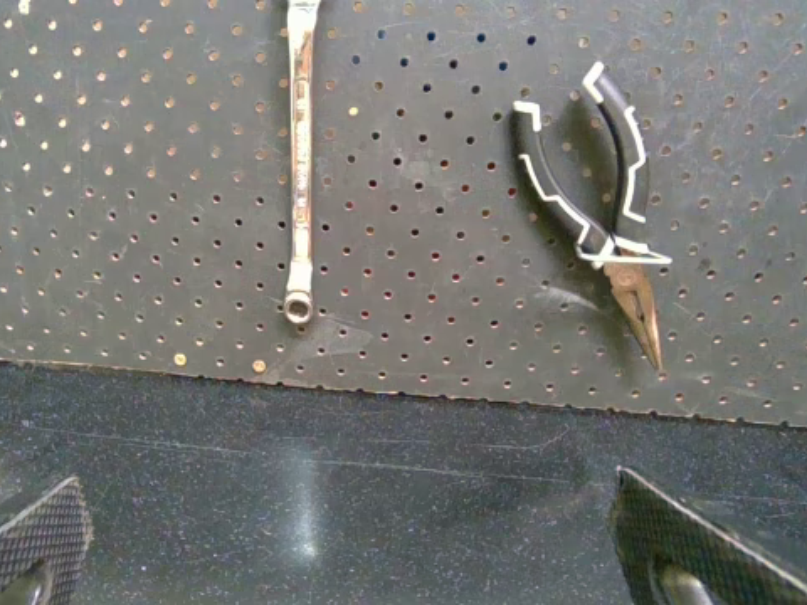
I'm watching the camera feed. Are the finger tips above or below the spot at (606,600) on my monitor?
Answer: above
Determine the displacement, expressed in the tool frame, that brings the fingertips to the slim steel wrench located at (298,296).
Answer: left: 0.036 meters, down: 0.065 meters, forward: 0.216 meters
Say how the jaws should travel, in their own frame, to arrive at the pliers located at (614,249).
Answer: right: 0.138 meters, down: 0.031 meters, forward: 0.217 meters
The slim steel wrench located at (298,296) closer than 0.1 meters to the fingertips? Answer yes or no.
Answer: no
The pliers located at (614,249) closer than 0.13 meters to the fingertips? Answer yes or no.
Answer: no
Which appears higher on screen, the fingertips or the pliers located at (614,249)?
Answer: the pliers located at (614,249)
